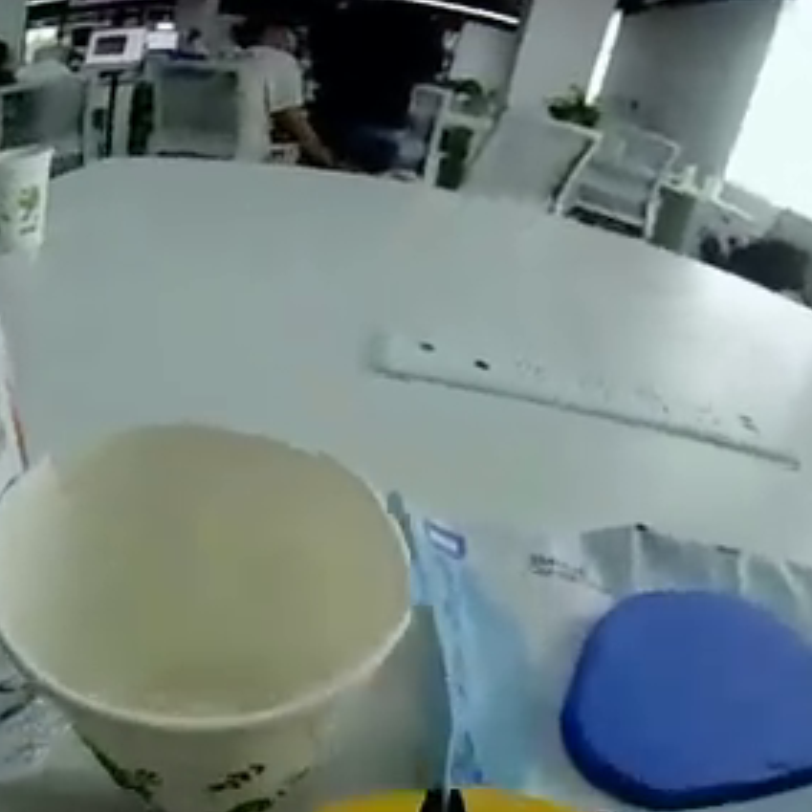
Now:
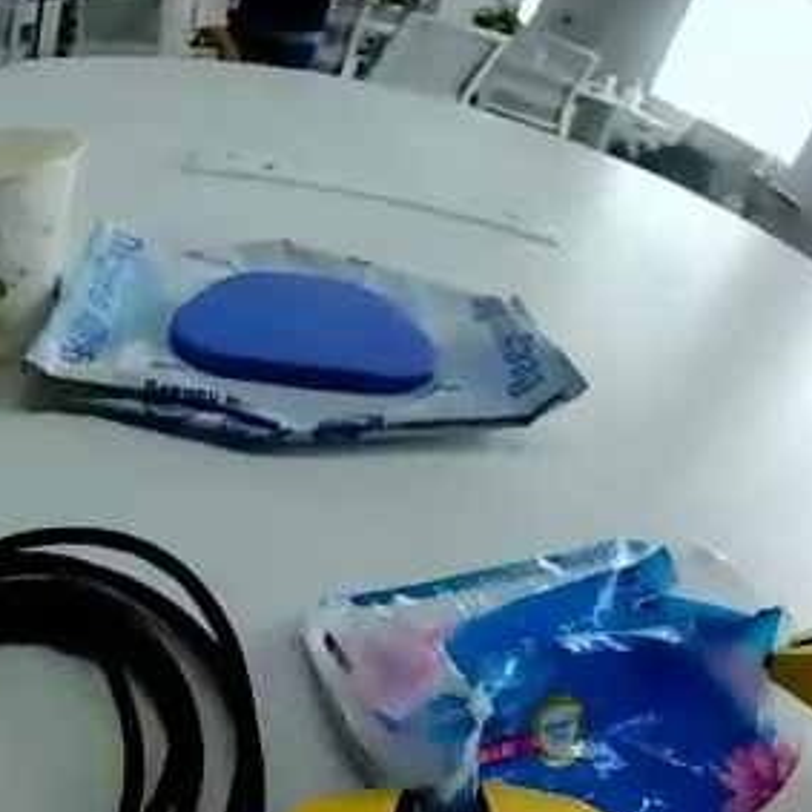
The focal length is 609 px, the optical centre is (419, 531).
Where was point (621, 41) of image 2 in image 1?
[692, 127]
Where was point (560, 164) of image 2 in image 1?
[729, 314]
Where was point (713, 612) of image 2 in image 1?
out of view
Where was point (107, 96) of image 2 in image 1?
[224, 222]
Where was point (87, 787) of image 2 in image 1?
out of view
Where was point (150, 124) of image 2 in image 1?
[297, 277]
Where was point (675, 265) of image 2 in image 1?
out of view
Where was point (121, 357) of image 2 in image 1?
out of view
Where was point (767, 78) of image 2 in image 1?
out of view
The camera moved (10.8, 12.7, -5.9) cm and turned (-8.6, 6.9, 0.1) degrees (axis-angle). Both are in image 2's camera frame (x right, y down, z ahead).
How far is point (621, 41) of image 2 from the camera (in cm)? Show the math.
Same point in image 1: (692, 127)
Lens distortion: too large to triangulate
Estimated depth: about 309.4 cm
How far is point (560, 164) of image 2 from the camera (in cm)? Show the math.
Same point in image 1: (729, 314)
Lens distortion: too large to triangulate
Estimated depth: about 67.4 cm
